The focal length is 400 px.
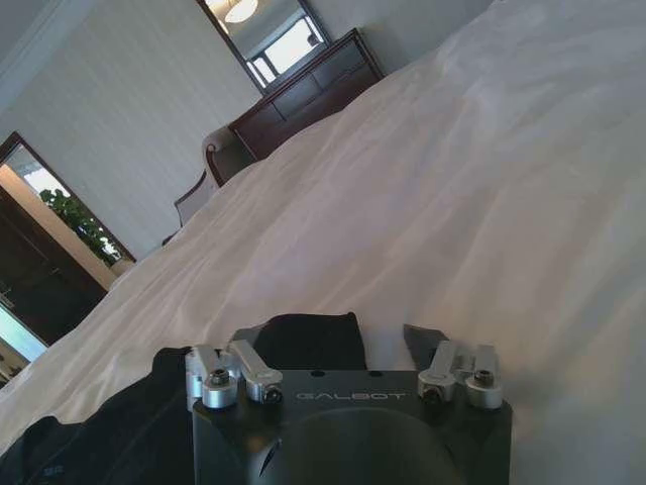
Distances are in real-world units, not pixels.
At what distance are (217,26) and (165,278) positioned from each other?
2.962m

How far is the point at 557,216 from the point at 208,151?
2.842m

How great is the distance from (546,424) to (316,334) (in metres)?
0.126

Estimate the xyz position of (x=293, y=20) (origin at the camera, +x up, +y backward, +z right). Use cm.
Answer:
(168.9, -293.9, -18.6)

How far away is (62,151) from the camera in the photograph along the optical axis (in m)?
3.785

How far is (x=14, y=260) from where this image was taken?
13.214 feet

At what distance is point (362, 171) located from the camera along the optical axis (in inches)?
17.71

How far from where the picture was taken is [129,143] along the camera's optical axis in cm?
363.8

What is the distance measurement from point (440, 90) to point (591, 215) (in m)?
0.414

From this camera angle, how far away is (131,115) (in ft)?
11.506

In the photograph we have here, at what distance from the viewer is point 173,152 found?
11.851ft

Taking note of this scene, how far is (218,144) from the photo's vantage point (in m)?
2.791

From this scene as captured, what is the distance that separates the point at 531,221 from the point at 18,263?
4.998 m

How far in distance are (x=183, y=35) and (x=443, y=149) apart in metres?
3.387

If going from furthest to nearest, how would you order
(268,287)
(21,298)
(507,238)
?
(21,298) → (268,287) → (507,238)

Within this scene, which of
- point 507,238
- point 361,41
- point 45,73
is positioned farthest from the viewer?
point 45,73

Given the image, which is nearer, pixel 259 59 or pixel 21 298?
pixel 259 59

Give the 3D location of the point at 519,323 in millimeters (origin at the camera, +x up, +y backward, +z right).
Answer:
(-31, -158, 81)

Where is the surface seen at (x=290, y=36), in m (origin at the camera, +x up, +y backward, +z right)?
(1.595, -2.993, -0.212)

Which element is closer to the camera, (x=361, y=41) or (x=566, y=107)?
(x=566, y=107)

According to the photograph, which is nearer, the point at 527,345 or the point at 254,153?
the point at 527,345

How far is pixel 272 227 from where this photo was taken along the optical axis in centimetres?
50.4

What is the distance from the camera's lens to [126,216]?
158.11 inches
